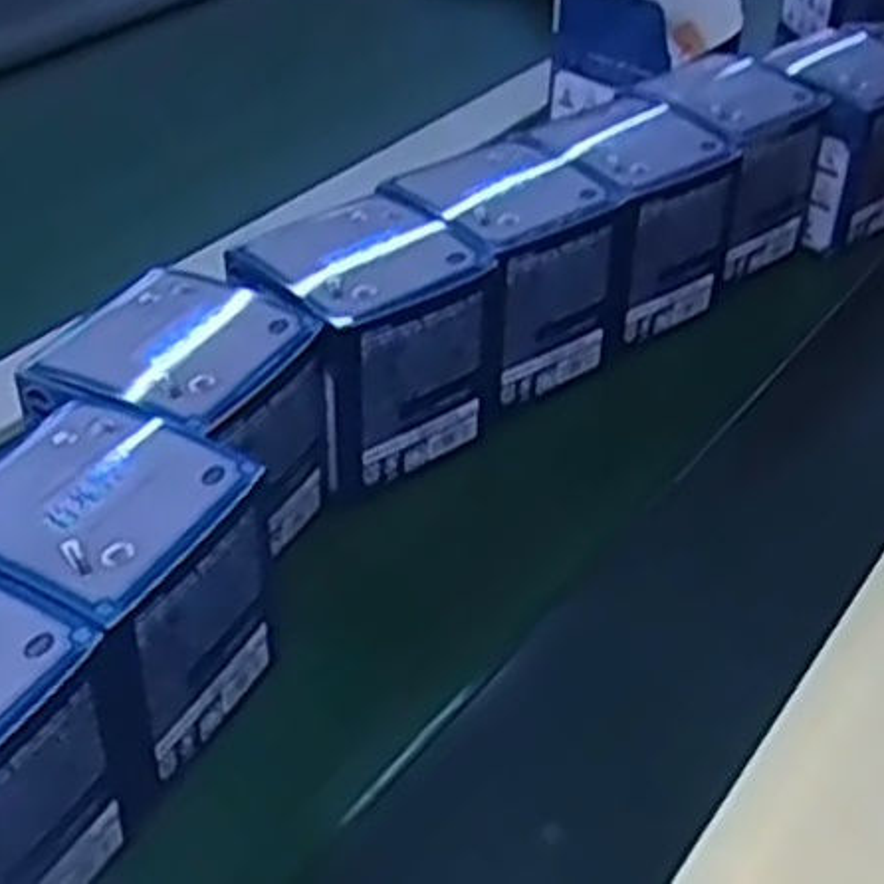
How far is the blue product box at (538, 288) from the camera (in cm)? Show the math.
Endpoints: (472, 151), (594, 369)
Real size ≈ 11.5 cm
Apparent size = √((594 - 472)² + (369 - 151)²) = 250 px
Focal length ≈ 1300 px
Distance from the camera = focal length · real size / apparent size = 1300 · 11.5 / 250 = 59.8 cm
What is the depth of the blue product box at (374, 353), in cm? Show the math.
Endpoints: (333, 207), (453, 452)
Real size ≈ 11.5 cm
Apparent size = √((453 - 333)² + (452 - 207)²) = 273 px
Distance from the camera = focal length · real size / apparent size = 1300 · 11.5 / 273 = 54.8 cm
